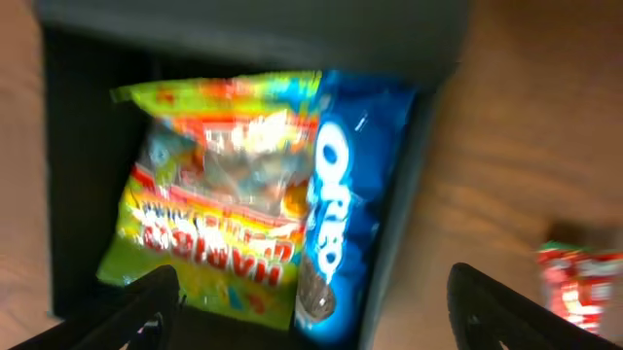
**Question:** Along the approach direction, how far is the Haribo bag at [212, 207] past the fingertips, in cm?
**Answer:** Estimated 11.6 centimeters.

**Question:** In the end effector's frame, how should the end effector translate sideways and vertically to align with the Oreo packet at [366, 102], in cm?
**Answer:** It's 2.9 centimeters to the right and 3.8 centimeters up in the gripper's frame.

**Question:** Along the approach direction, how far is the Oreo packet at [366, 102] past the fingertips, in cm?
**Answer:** Estimated 8.8 centimeters.

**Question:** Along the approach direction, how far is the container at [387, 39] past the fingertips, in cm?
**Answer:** Estimated 6.5 centimeters.

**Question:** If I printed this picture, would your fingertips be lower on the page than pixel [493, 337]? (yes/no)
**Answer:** No.

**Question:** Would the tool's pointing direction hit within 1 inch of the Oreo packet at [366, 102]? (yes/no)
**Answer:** No

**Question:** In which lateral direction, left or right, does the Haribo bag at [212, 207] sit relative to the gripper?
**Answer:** Easy: left.

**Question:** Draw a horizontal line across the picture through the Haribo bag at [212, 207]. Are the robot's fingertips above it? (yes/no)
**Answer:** No.

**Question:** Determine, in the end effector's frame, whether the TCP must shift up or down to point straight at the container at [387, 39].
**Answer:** To aim directly at the container at [387, 39], the end effector must shift, in its own frame, up.

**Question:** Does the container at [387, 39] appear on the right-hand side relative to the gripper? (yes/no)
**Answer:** Yes

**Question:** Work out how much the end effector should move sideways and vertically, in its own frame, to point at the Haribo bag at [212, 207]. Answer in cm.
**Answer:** The sideways and vertical offset from the gripper's axis to the Haribo bag at [212, 207] is 6.7 centimeters to the left and 4.1 centimeters down.

